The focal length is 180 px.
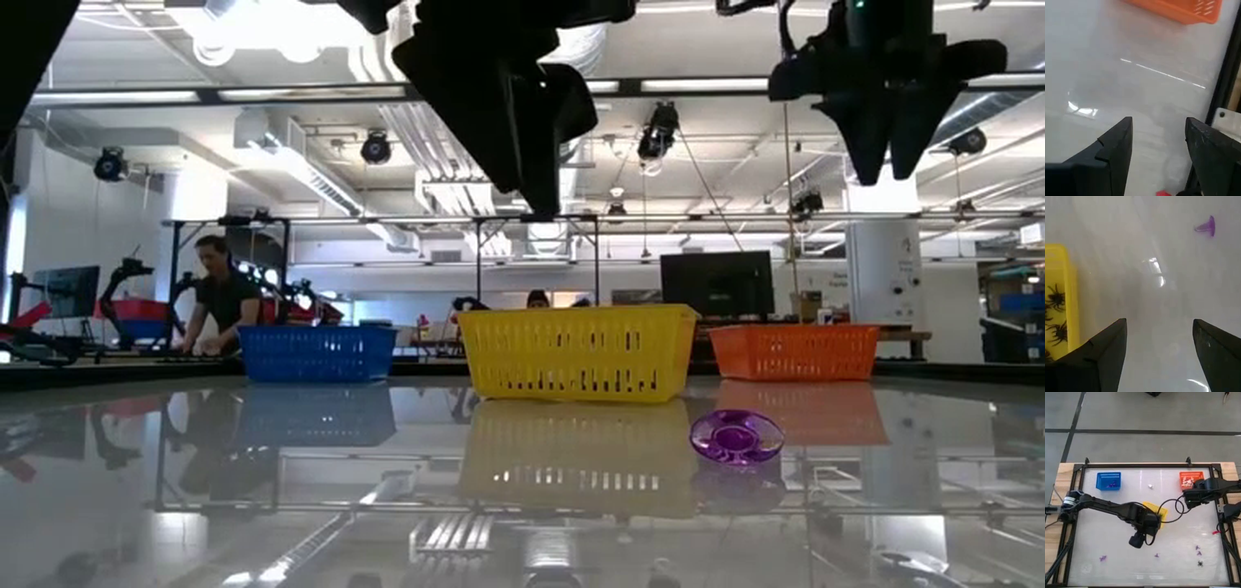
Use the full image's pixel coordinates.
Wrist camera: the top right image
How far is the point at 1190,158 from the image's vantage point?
30.6cm

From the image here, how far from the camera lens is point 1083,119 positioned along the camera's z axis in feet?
0.861

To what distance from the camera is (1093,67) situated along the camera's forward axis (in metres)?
0.257

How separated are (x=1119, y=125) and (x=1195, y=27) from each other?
248 millimetres

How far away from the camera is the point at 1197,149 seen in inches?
3.50

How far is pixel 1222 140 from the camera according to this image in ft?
0.247

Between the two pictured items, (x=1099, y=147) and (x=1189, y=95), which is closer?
(x=1099, y=147)

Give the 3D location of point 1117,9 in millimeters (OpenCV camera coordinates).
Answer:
(-37, -128, 255)

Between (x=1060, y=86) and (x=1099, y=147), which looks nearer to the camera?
(x=1099, y=147)

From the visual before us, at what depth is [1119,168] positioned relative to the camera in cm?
7.1

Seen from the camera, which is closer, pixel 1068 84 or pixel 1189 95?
pixel 1068 84

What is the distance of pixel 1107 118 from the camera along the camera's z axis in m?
0.269

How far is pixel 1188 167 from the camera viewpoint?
307 millimetres

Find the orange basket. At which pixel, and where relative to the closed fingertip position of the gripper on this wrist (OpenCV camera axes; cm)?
(1175, 8), offset (2.7, -12.7, 10.4)

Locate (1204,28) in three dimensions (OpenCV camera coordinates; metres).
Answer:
(0.100, -0.114, 0.285)

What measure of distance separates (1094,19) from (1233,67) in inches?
8.94

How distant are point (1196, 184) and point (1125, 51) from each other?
9.85 inches

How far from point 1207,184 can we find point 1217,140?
0.022m
